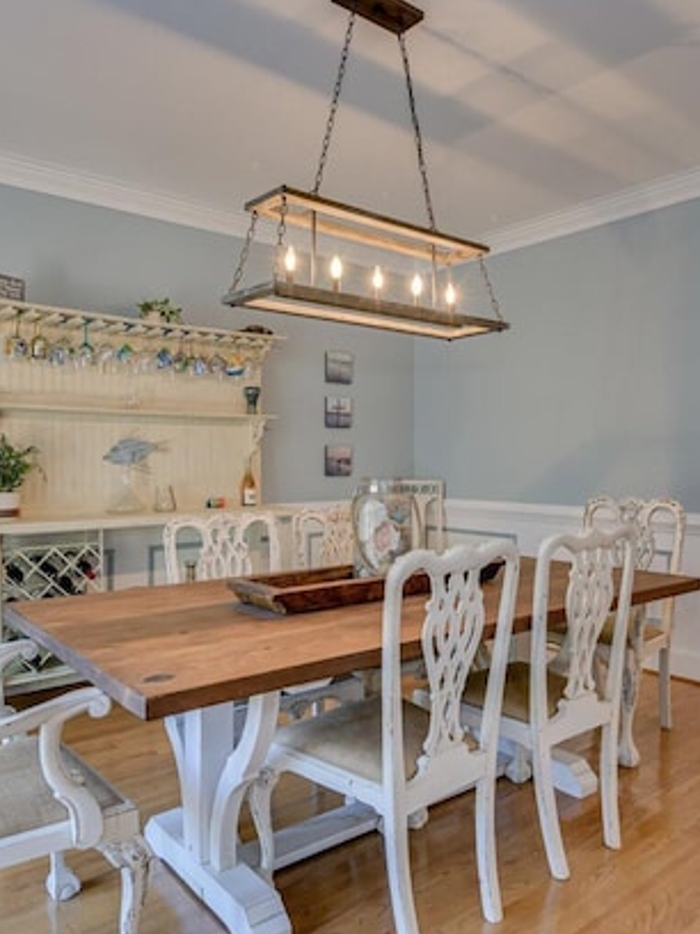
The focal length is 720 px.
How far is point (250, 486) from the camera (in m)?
4.195
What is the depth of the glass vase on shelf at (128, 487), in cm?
372.2
